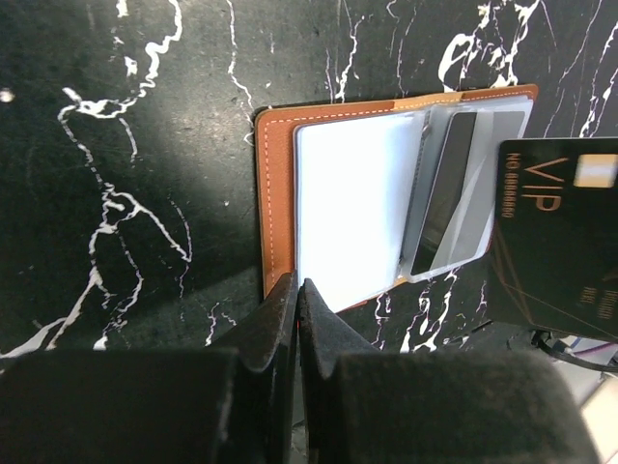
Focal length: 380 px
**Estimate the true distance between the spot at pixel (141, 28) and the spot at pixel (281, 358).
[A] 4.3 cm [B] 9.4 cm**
[B] 9.4 cm

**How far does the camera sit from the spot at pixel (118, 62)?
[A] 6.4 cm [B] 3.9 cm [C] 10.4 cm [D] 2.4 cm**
[C] 10.4 cm

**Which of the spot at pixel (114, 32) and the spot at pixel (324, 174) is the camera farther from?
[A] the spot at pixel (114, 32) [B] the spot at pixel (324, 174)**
[B] the spot at pixel (324, 174)

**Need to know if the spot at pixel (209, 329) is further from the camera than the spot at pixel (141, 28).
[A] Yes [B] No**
[A] Yes

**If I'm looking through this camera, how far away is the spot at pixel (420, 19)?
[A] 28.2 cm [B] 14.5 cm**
[B] 14.5 cm

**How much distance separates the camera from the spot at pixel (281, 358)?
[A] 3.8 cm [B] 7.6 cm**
[B] 7.6 cm

